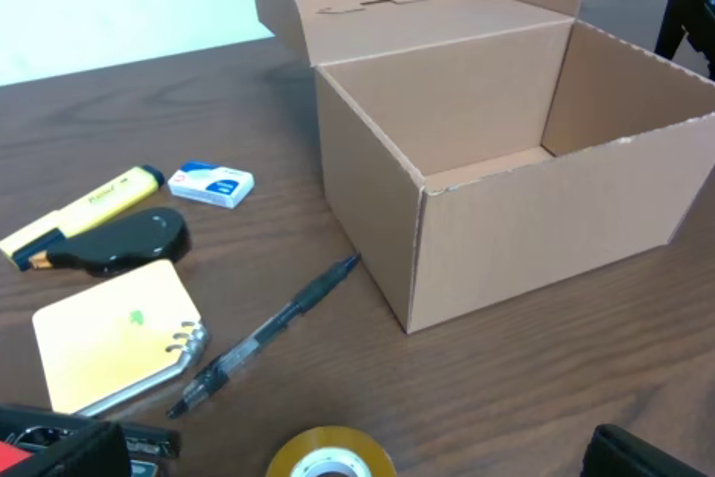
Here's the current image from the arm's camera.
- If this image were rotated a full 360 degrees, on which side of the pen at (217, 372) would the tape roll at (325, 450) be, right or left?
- right
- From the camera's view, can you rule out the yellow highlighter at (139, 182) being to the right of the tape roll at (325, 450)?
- yes
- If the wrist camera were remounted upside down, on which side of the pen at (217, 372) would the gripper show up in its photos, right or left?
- left
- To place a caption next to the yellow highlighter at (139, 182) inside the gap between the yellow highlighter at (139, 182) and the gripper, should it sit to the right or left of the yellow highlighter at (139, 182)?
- right
